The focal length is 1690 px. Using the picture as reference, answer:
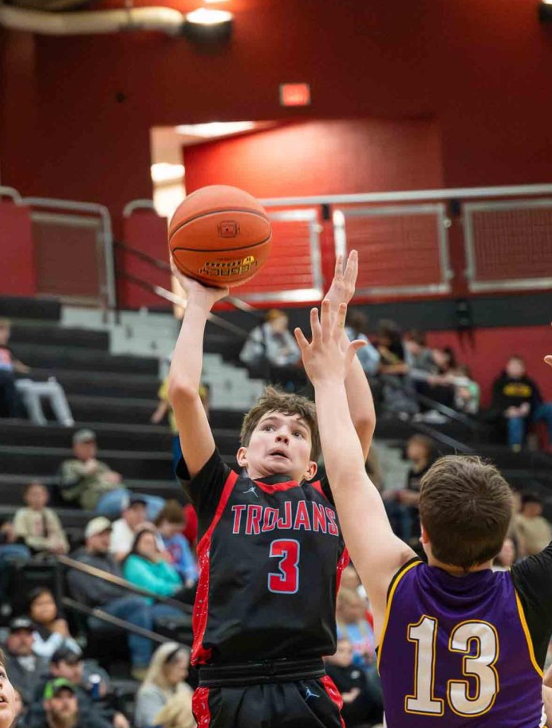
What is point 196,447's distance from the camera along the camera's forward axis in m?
5.22

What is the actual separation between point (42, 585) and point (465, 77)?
1203 cm

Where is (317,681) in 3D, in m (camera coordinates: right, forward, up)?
(0.12, 5.13, -0.97)

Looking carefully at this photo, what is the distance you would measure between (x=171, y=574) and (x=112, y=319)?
6.35 m

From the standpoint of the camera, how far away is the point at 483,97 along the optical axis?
21.9m

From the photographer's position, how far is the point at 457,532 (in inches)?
153

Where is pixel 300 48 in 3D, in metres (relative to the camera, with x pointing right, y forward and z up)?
(0.32, 22.00, 4.11)

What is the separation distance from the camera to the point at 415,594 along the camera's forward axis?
3.91m

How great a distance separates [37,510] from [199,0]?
1038 cm

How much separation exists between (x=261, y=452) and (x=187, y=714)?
5.21 meters

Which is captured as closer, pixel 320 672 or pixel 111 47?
pixel 320 672

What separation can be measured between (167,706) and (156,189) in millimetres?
14384

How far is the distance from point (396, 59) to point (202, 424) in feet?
56.9

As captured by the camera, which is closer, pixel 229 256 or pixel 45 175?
pixel 229 256

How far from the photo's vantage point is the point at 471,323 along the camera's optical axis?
19.8 meters

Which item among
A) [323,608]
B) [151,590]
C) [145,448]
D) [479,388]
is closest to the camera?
[323,608]

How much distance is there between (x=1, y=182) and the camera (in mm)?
21191

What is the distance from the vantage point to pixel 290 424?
535 cm

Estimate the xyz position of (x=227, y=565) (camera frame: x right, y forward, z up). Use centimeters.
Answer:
(-15, 508, -61)

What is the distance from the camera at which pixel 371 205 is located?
21118 millimetres

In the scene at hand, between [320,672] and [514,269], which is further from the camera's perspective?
[514,269]

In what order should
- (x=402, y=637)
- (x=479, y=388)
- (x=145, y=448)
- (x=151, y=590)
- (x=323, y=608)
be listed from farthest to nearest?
(x=479, y=388)
(x=145, y=448)
(x=151, y=590)
(x=323, y=608)
(x=402, y=637)

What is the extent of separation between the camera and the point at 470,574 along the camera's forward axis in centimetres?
395
